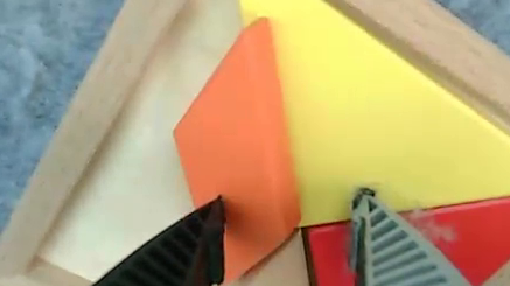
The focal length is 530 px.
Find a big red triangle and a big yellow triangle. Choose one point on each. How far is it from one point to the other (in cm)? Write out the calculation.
Big red triangle: at (465, 230), depth: about 12.4 cm
Big yellow triangle: at (383, 114), depth: about 11.2 cm
Difference across the image: about 3.5 cm
Depth difference = 12.4 - 11.2 = 1.2 cm
Distance = sqrt(difference across the image^2 + depth difference^2) = sqrt(3.5^2 + 1.2^2) = 3.7 cm
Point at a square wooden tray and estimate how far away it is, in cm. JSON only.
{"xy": [125, 56], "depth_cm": 10.8}
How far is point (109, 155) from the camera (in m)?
0.122
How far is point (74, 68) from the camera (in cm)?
11.3
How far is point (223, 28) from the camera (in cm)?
10.8
